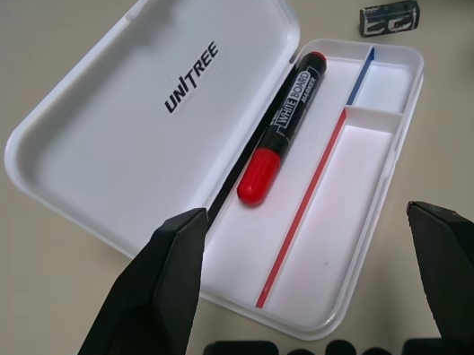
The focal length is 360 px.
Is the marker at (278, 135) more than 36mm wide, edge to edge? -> No
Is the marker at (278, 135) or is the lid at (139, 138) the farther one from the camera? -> The marker
